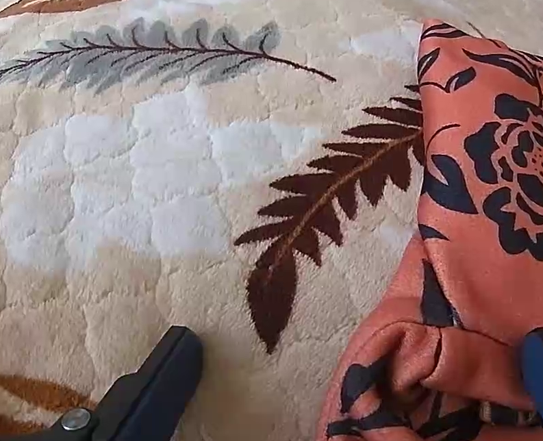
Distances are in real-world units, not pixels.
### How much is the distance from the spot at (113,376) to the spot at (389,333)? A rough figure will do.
Approximately 78 millimeters

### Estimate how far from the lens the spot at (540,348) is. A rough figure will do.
Approximately 85 millimeters

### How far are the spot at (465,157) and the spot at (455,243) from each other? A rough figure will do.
Approximately 33 millimeters

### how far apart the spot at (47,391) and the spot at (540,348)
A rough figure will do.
Approximately 136 millimeters

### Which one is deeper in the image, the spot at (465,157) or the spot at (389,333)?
The spot at (465,157)

